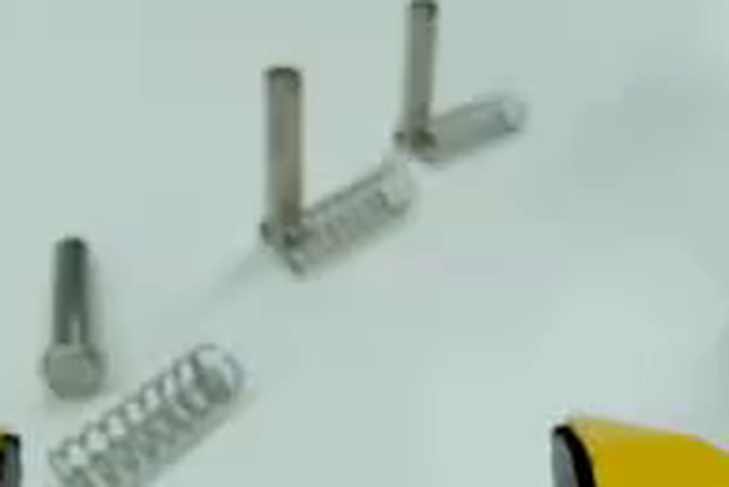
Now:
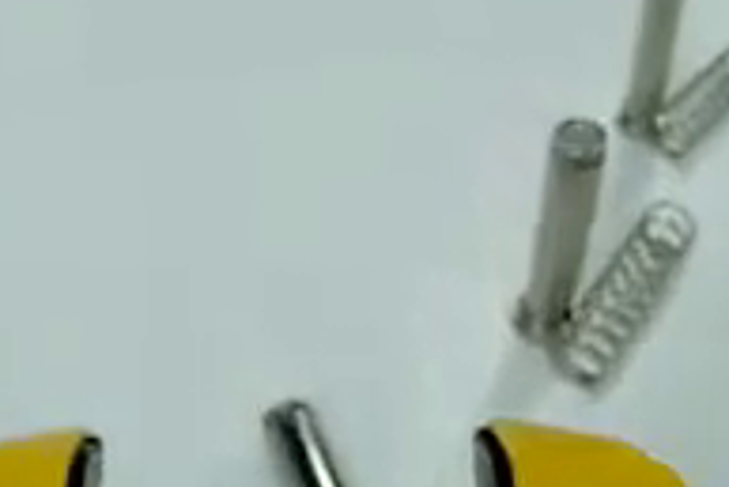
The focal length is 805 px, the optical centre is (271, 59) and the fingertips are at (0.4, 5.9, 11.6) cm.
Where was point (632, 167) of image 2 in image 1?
[390, 161]
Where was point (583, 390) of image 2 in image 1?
[292, 274]
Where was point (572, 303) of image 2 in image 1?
[299, 218]
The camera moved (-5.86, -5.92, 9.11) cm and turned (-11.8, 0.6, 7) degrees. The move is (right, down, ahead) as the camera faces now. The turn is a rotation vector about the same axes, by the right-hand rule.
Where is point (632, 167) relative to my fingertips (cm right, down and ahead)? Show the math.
In image 1: (390, 161)
Lens distortion: too large to triangulate
Estimated depth ≈ 21.0 cm
Right of the camera ≈ 10.2 cm
Down from the camera ≈ 3.1 cm
From the fingertips = (right, down, depth) - fingertips = (10.2, 3.1, 21.0) - (0.4, 5.9, 11.6) = (9.8, -2.8, 9.4) cm
If I closed now, would that point be between the fingertips? no
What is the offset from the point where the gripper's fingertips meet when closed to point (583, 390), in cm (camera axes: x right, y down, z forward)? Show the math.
In image 1: (292, 274)
Lens distortion: too large to triangulate
Estimated depth ≈ 15.7 cm
Right of the camera ≈ 6.9 cm
Down from the camera ≈ 7.3 cm
From the fingertips = (right, down, depth) - fingertips = (6.9, 7.3, 15.7) - (0.4, 5.9, 11.6) = (6.5, 1.4, 4.1) cm
If I closed now, would that point be between the fingertips? no
